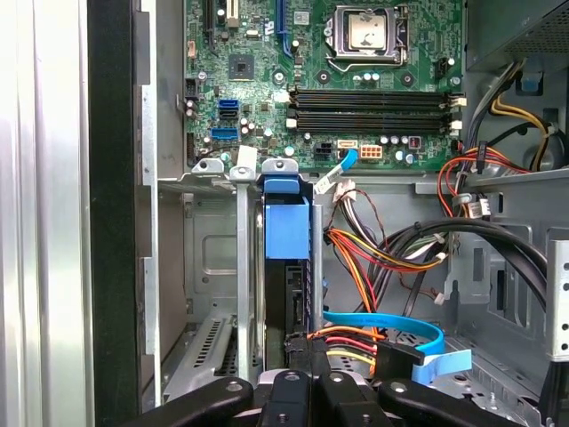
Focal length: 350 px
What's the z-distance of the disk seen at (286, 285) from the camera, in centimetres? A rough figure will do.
18 cm

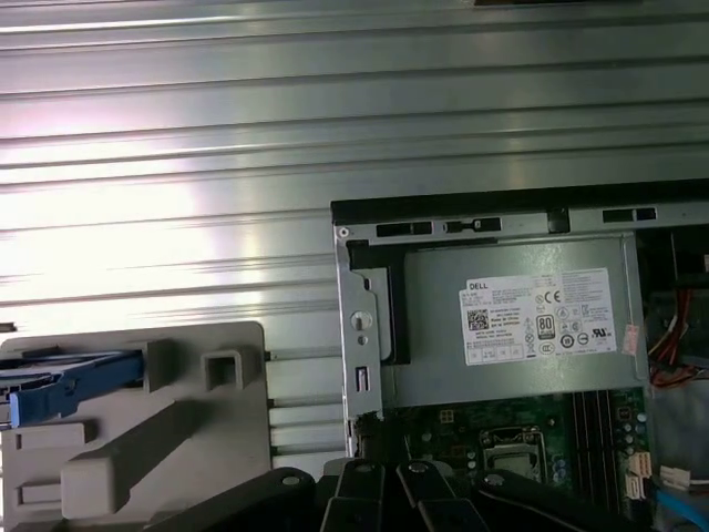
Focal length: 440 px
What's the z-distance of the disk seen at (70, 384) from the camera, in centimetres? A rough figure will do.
24 cm

